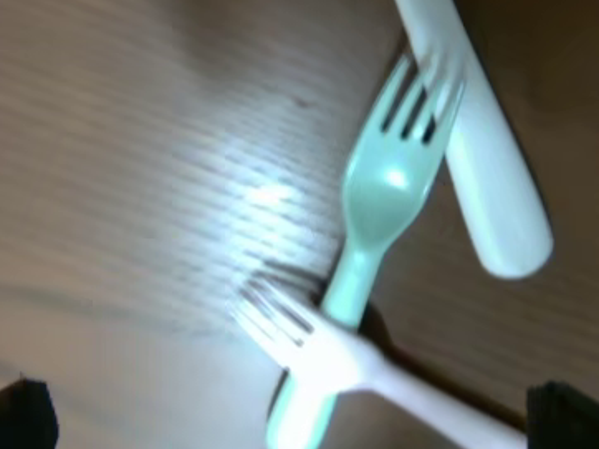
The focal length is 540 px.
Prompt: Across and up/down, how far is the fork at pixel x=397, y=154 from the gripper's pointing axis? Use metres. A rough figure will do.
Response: Right 0.03 m, up 0.02 m.

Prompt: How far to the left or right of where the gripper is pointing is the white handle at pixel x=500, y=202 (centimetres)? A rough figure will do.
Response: Right 7 cm.

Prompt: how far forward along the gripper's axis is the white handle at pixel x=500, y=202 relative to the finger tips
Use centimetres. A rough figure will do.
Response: Around 8 cm.

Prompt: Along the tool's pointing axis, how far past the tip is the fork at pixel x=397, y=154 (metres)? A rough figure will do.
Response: Around 0.08 m.

